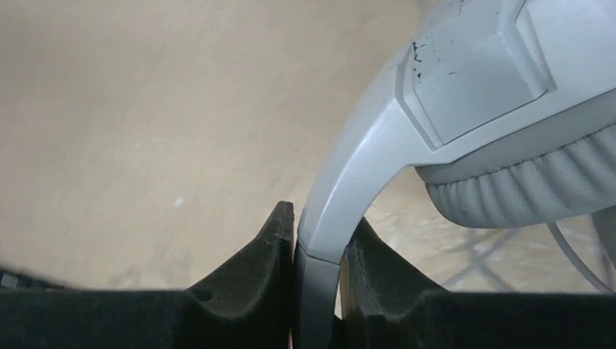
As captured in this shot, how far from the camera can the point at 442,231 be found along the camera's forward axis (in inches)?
12.15

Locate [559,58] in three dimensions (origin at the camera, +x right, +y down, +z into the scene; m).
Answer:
(0.044, -0.020, 0.075)

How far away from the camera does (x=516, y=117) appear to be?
8.2cm

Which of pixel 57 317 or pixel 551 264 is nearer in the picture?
pixel 57 317

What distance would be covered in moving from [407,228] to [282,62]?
14.3 centimetres

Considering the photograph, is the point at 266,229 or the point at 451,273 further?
the point at 451,273

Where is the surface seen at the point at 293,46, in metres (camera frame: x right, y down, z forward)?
(-0.010, -0.084, 0.292)

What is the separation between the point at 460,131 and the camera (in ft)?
0.288

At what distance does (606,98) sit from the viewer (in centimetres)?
7.5

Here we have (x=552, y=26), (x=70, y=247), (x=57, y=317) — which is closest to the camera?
(x=57, y=317)

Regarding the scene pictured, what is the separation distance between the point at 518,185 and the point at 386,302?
4.2 centimetres

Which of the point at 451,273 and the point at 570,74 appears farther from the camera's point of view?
the point at 451,273

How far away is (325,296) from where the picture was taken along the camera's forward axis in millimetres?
104

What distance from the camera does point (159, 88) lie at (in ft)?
1.026

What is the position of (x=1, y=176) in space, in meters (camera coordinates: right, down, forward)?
(-0.238, 0.001, 0.350)

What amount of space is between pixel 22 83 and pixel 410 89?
0.334m

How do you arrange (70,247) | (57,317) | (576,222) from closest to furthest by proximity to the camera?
(57,317)
(576,222)
(70,247)

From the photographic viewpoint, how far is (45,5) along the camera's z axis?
30.9 centimetres

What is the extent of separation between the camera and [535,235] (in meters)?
0.299

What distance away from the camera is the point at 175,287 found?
13.88 inches

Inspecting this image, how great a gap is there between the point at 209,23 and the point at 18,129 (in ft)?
0.558

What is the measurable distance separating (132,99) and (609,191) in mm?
303

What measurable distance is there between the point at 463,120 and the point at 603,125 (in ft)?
0.080
